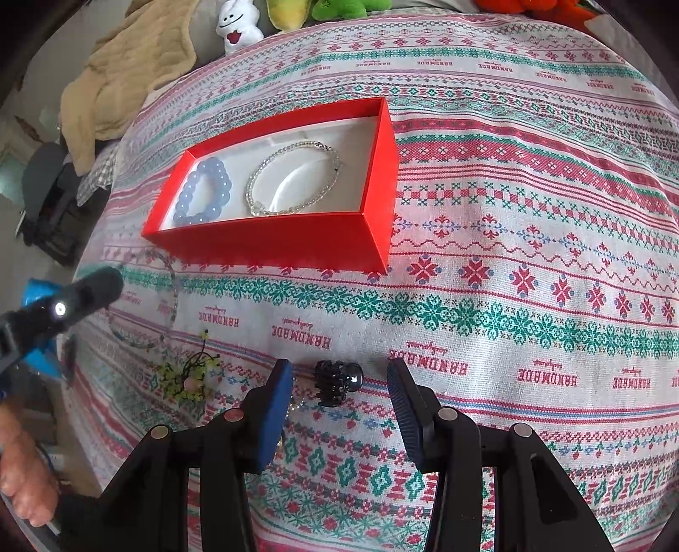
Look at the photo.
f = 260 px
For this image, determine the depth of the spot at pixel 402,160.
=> 16.8 cm
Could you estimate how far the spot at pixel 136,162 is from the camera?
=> 32.5 cm
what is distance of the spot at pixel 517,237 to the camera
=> 12.2 cm
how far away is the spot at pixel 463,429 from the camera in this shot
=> 6.5 cm
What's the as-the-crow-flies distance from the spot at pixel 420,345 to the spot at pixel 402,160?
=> 13.1 cm
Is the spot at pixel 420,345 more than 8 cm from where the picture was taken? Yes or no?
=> yes
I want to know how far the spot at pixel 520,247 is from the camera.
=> 11.9 cm
